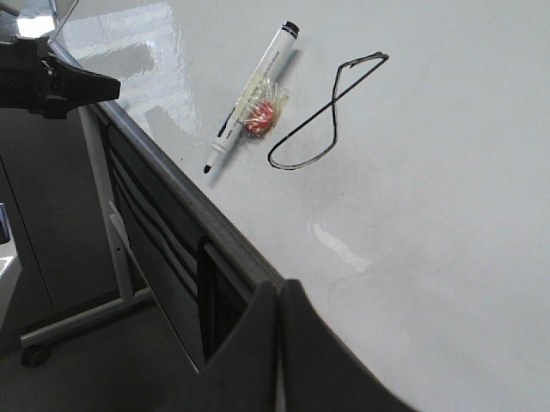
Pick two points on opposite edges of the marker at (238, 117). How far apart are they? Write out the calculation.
Real size ~ 13.6 cm
Endpoints: (206, 172), (294, 25)
Apparent size = sqrt((294 - 206)**2 + (172 - 25)**2) = 171 px
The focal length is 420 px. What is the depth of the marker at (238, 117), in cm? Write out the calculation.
Distance from the camera = focal length * real size / apparent size = 420 * 13.6 / 171 = 33.4 cm
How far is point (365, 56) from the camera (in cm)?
30.4
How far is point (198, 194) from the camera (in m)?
0.368
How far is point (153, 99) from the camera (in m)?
0.484
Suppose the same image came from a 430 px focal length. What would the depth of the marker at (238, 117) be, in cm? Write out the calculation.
Distance from the camera = focal length * real size / apparent size = 430 * 13.6 / 171 = 34.2 cm
